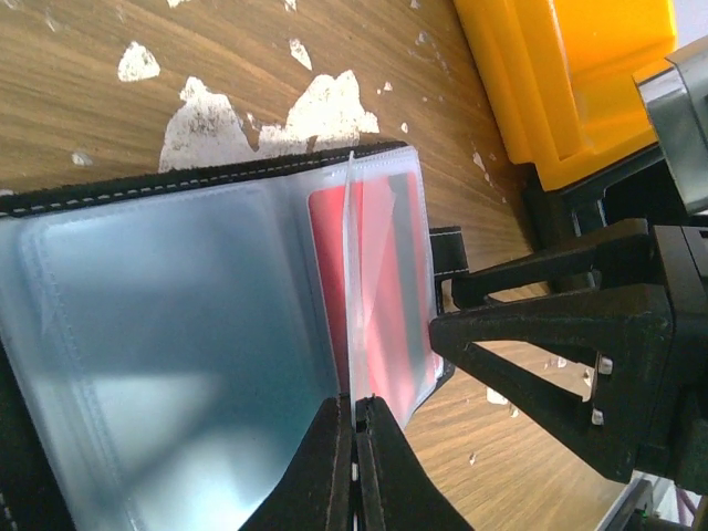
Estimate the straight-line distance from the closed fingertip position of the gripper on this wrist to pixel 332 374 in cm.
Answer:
3.6

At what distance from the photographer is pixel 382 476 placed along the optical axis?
61 millimetres

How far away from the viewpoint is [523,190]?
0.276 metres

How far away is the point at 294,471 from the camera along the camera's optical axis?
0.207 feet

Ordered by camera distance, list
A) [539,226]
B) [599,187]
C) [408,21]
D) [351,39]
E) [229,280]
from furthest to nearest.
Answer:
1. [539,226]
2. [599,187]
3. [408,21]
4. [351,39]
5. [229,280]

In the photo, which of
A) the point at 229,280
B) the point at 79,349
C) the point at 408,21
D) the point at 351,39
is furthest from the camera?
the point at 408,21

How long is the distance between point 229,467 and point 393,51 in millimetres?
168

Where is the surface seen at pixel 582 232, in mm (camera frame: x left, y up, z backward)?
(-132, 21, -248)

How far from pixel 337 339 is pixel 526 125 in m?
0.160

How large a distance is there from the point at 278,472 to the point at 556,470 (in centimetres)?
25.5

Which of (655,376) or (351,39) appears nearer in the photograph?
(655,376)

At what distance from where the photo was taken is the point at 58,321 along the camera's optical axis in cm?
8.0

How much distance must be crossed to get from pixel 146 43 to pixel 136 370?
0.079m

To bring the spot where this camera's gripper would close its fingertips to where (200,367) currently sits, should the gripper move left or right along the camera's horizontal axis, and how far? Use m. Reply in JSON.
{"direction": "left", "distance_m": 0.036}

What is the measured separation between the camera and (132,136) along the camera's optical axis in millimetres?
102

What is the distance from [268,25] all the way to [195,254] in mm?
81

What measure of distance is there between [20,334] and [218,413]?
45 mm

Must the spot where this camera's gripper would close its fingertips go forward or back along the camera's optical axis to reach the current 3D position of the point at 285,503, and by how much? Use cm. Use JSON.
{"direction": "back", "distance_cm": 4.0}

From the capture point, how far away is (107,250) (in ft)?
0.284

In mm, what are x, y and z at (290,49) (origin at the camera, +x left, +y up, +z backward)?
(20, 72, -141)

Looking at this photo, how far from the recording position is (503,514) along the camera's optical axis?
0.763 feet

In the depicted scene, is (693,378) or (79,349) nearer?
(79,349)

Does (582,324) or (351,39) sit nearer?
(582,324)

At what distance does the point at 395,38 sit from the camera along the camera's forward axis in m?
0.185

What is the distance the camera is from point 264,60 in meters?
0.133

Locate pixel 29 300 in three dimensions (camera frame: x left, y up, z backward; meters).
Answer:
(0.058, -0.005, -0.077)

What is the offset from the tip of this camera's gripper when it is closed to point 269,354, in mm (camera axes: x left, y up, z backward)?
(23, 12, -20)
